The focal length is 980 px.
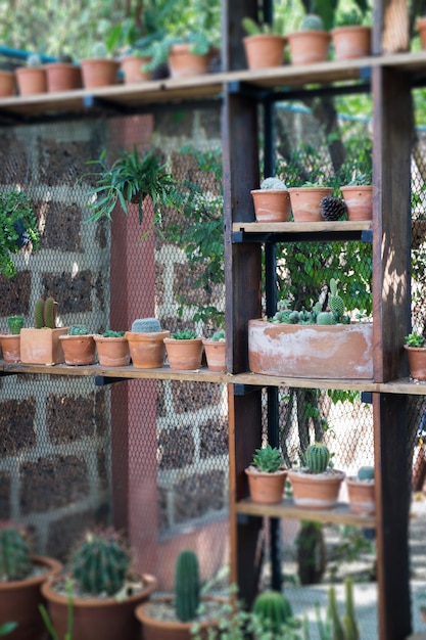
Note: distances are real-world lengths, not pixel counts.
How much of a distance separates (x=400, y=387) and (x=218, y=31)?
435 cm

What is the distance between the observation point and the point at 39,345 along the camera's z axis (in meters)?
4.27

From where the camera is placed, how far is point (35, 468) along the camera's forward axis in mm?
4500

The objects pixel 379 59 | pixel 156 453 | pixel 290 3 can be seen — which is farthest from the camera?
pixel 290 3

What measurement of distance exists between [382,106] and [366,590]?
184 cm

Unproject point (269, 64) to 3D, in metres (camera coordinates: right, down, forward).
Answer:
(0.21, -0.96, 3.70)

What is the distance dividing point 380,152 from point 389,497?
130cm

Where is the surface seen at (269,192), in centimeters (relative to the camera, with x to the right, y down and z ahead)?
(22, -50, 385)

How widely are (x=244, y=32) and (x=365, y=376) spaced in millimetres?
1420

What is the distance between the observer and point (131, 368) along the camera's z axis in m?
4.11

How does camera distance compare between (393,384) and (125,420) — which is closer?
(393,384)

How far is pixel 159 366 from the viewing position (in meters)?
4.14

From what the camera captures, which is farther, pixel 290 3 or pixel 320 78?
pixel 290 3

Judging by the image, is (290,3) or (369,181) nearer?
(369,181)

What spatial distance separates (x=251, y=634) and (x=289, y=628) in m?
0.30

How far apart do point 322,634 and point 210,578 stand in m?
0.57

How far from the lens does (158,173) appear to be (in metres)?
4.25

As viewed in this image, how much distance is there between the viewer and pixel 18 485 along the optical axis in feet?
14.6

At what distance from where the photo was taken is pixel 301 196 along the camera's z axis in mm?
3820

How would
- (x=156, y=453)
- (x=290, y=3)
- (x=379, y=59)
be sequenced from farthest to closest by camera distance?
(x=290, y=3) > (x=156, y=453) > (x=379, y=59)

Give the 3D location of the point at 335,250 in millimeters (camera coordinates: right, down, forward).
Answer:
(539, -303, 4293)

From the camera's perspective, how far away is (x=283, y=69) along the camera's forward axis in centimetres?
361

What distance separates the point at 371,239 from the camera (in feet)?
11.8
